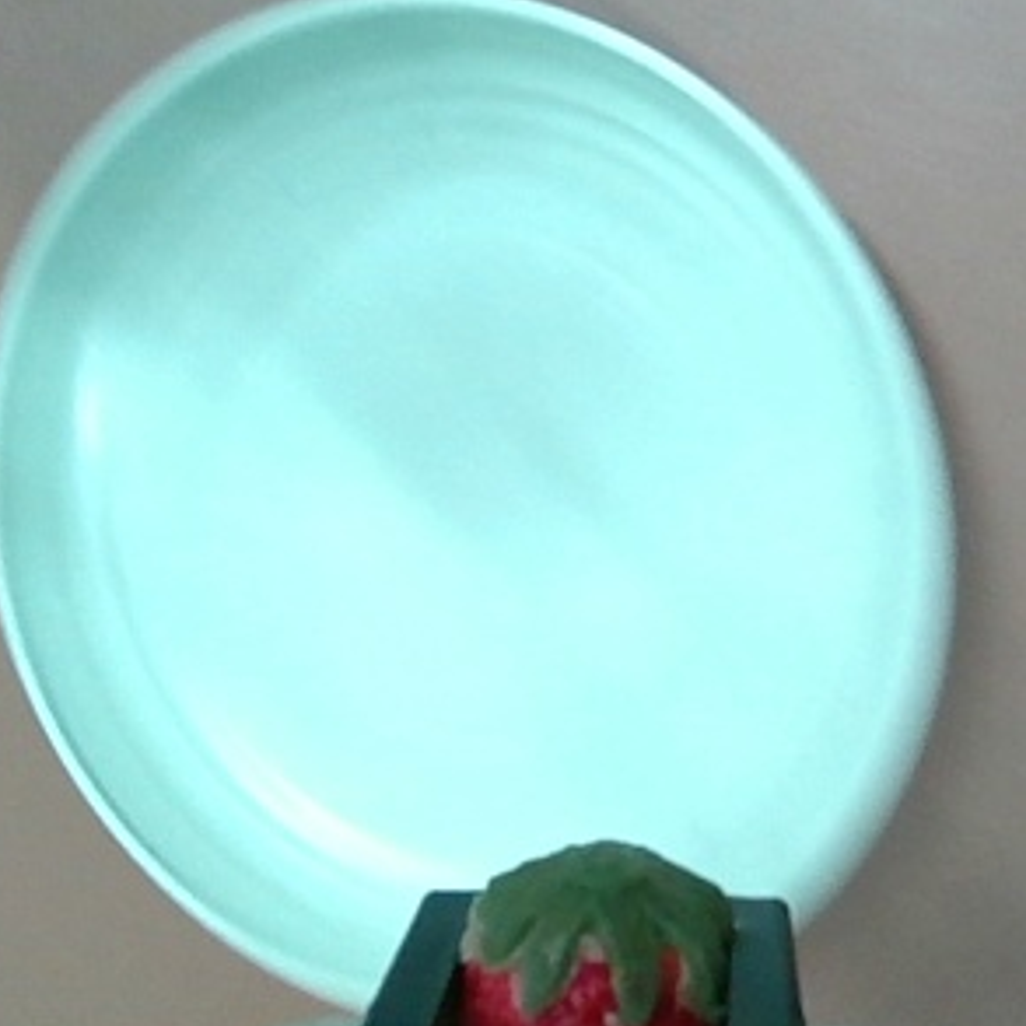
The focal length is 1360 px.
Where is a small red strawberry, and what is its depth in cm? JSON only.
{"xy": [593, 943], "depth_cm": 13.5}
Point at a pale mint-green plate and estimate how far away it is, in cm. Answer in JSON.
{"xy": [460, 481], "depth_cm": 27.6}
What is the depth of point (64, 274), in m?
0.276
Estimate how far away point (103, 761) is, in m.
0.292
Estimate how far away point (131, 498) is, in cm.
29.5
